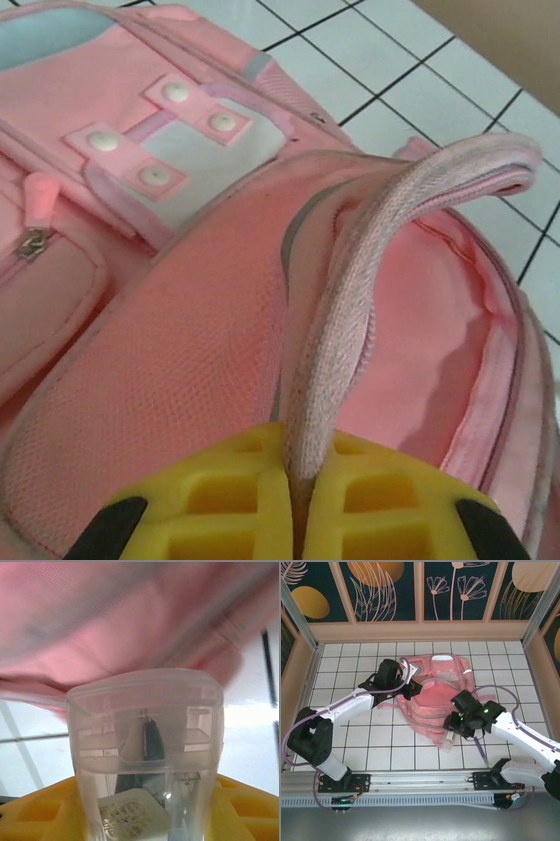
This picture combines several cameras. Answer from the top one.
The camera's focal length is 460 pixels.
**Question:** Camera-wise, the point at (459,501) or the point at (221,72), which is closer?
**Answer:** Should be the point at (459,501).

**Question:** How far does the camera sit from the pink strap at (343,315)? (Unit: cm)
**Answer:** The camera is 8 cm from the pink strap at (343,315).

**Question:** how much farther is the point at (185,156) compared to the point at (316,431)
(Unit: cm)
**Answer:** Estimated 18 cm.

